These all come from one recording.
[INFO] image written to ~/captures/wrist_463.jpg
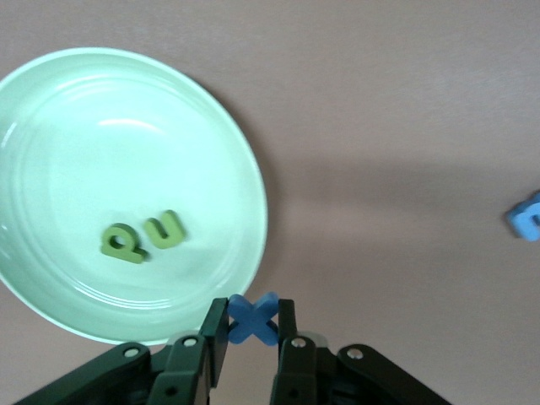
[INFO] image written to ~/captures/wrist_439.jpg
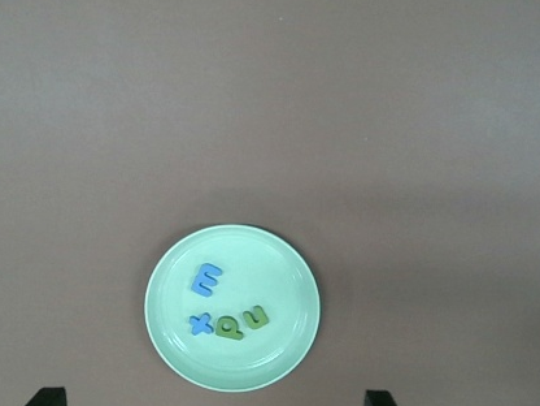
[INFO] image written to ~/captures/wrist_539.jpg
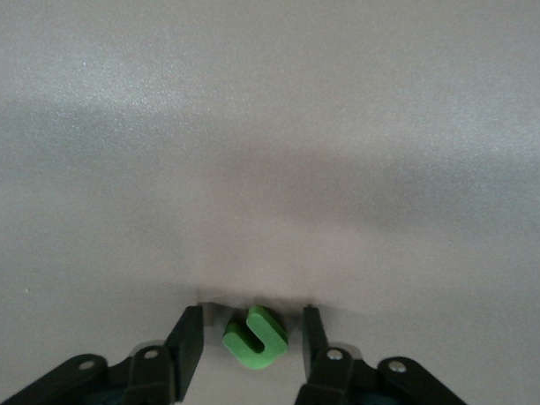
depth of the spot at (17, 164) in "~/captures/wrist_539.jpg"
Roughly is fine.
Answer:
150 mm
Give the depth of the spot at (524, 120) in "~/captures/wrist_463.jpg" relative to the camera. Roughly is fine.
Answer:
209 mm
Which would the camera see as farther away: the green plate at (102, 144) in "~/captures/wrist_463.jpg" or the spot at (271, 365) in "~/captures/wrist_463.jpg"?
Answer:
The spot at (271, 365) in "~/captures/wrist_463.jpg"
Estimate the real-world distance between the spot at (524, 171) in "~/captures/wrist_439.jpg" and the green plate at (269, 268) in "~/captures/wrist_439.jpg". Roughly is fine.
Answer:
312 mm
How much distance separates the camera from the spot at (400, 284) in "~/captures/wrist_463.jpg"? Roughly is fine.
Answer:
242 mm
